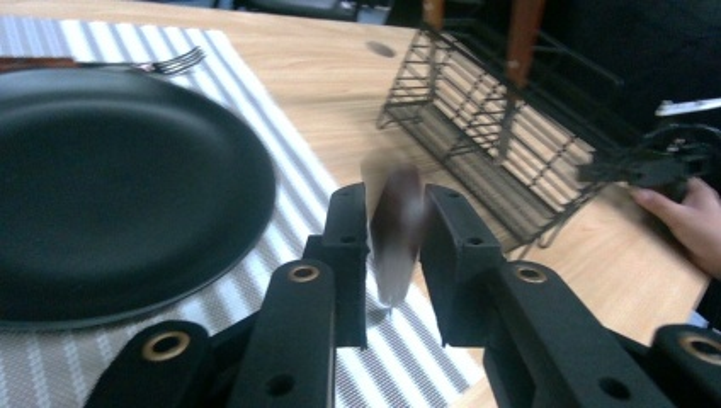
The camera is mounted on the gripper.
3D dist the mat at (x=298, y=181) to the point at (x=317, y=90): 158 millimeters
3D dist the point at (x=131, y=313) to the point at (x=169, y=29): 354 millimeters
3D dist the point at (x=106, y=254) to the point at (x=58, y=342): 48 millimeters
3D dist the point at (x=483, y=276) to the point at (x=463, y=94): 535 millimeters
the point at (x=106, y=254) depth from viewpoint: 205 millimeters
measured depth of the mat at (x=298, y=181): 311 millimeters
the point at (x=483, y=276) range from camera: 76 millimeters
closer one (the point at (x=463, y=94), the point at (x=169, y=29)): the point at (x=169, y=29)
